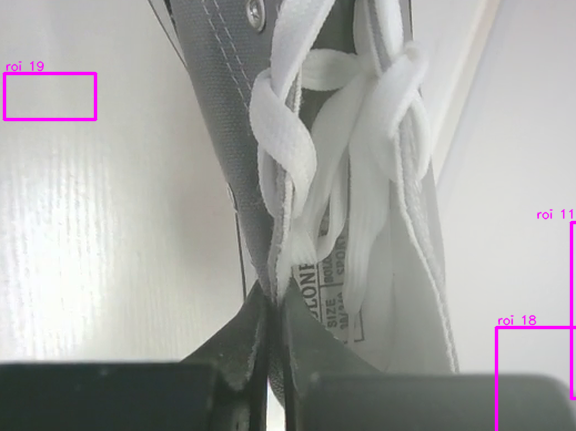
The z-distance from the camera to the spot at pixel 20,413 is 3.2 centimeters.
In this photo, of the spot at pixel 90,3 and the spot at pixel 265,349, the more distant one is the spot at pixel 90,3.
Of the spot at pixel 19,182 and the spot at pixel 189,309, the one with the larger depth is the spot at pixel 189,309.
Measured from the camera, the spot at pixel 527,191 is 36.0 centimeters away.
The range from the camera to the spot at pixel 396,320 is 14.5 centimeters.
